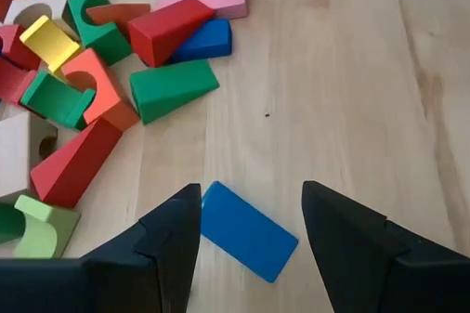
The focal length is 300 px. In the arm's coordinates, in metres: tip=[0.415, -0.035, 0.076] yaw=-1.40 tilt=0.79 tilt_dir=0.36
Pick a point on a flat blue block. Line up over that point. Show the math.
Flat blue block: pixel (248, 229)
Going straight down, the gripper lands at: (264, 231)
Error right in the picture ≈ -0.009 m
Error up in the picture ≈ 0.002 m
Picture right, in the arm's axes = (cos(yaw), sin(yaw)) = (cos(-1.40), sin(-1.40)) = (0.170, -0.985)
Picture up, in the arm's axes = (-sin(yaw), cos(yaw)) = (0.985, 0.170)
Move = error right * picture right + error up * picture up = -0.009 * (0.170, -0.985) + 0.002 * (0.985, 0.170) = (0.000, 0.009) m
Target = tip + move = (0.415, -0.035) + (0.000, 0.009) = (0.415, -0.026) m
Distance to move = sqrt(0.000^2 + 0.009^2) = 0.009 m
Lined up before the move (within 0.02 m)? 0.009 < 0.02, so yes
